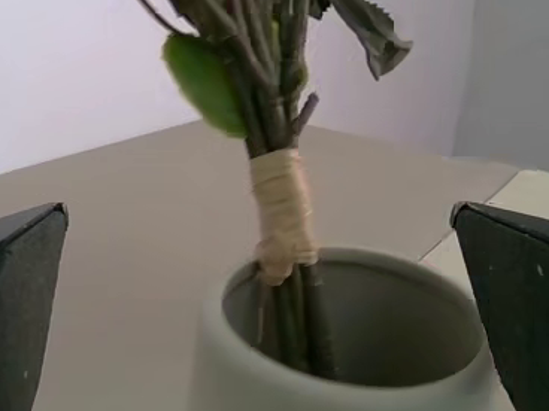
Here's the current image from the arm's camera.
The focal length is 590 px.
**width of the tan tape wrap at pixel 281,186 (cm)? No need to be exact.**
about 1 cm

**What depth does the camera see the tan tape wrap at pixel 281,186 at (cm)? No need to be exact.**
about 13 cm

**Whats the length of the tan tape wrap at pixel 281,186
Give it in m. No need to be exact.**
about 0.03 m

